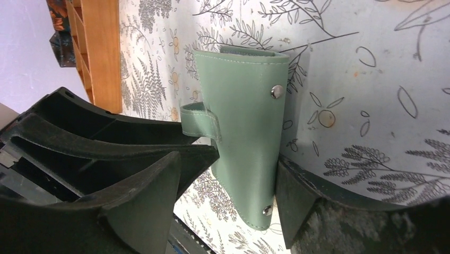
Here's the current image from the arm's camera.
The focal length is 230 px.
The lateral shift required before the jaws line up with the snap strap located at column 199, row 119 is 19 millimeters to the left.
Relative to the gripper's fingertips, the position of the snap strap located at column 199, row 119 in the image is higher.
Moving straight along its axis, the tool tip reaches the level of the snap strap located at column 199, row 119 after 30 millimeters.
